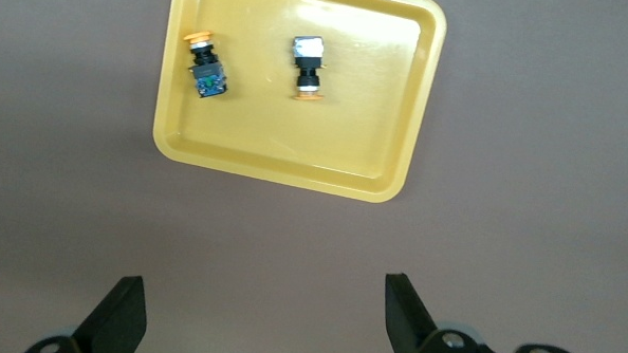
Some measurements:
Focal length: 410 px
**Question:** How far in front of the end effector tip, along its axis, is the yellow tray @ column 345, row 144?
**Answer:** 38.8 centimeters

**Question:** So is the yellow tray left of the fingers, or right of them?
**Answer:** right

